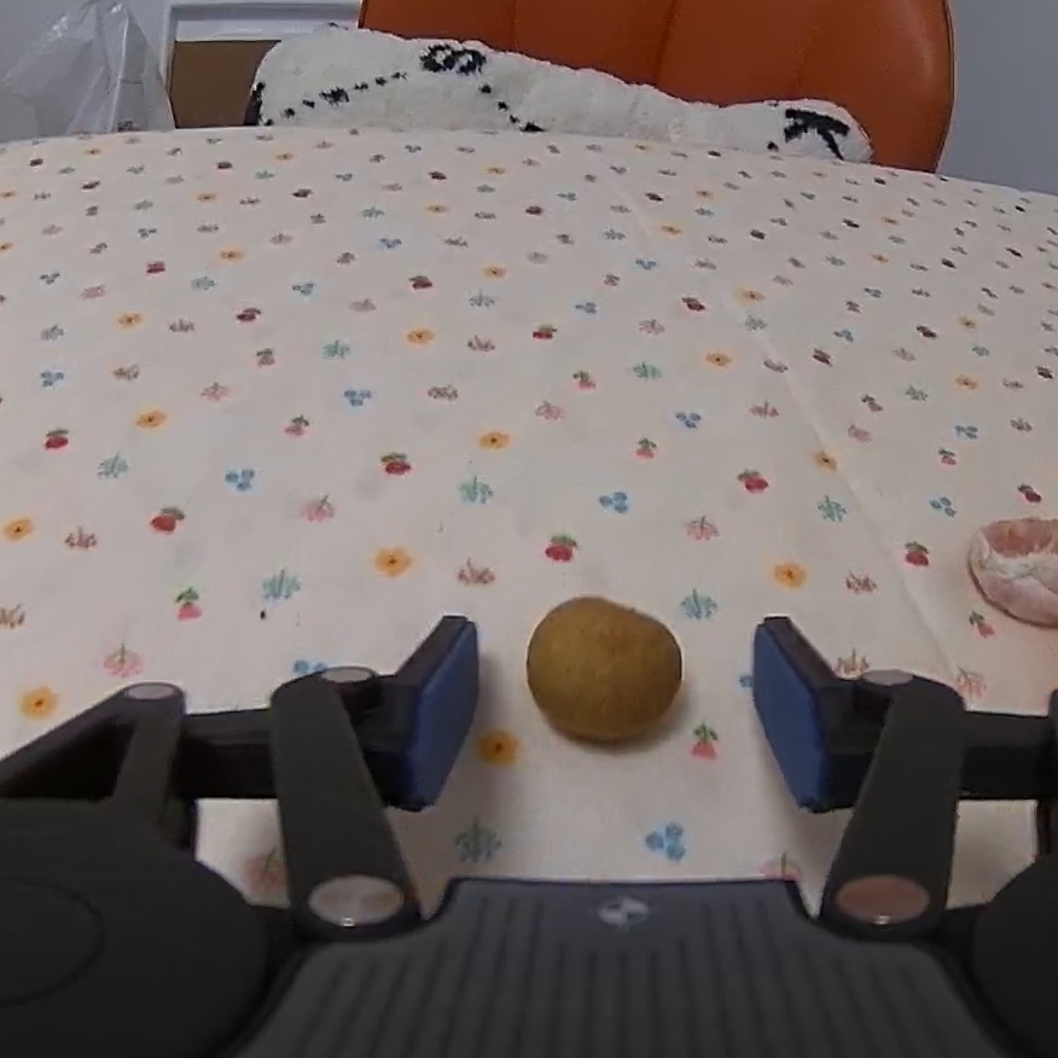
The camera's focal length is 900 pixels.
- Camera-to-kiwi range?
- approx. 151 mm
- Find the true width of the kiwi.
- approx. 28 mm
